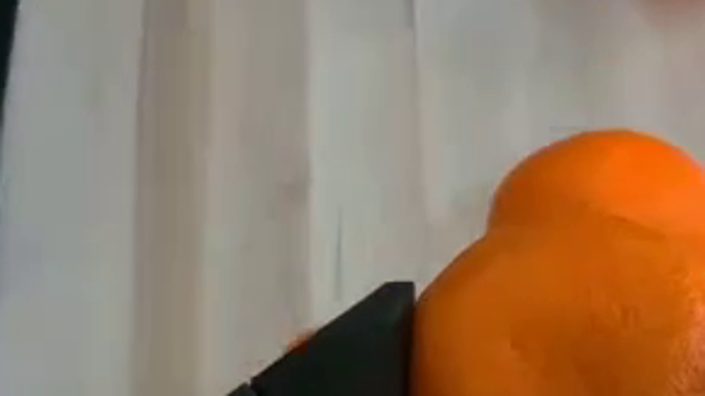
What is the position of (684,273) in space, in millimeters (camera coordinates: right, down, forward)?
(37, 8, 83)

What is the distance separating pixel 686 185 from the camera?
10.7 cm

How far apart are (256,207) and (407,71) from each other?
0.081m

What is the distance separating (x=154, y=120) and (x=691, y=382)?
30.5cm

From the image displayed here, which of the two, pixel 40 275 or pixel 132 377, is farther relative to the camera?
pixel 40 275

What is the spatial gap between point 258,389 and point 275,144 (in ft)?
0.858

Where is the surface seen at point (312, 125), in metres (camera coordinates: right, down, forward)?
(-0.015, -0.030, 0.331)

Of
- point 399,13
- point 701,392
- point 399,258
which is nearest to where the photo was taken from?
point 701,392

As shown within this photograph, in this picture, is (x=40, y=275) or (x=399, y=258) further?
(x=40, y=275)

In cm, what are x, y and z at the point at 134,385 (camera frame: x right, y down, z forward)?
(-8.0, 7.1, 32.3)

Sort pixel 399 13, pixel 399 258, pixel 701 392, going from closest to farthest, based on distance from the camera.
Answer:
1. pixel 701 392
2. pixel 399 258
3. pixel 399 13

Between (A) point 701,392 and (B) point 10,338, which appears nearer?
(A) point 701,392

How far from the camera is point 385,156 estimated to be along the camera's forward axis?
1.038 feet

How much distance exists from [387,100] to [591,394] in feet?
0.824

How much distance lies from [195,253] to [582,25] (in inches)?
7.00

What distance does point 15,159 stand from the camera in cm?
37.2

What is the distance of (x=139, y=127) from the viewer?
0.357 m

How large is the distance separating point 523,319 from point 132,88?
306 mm

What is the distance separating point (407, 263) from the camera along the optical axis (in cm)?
30.1

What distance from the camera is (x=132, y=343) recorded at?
328 mm

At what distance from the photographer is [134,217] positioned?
345 millimetres

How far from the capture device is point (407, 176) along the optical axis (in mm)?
311

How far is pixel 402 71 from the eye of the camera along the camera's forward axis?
12.79 inches
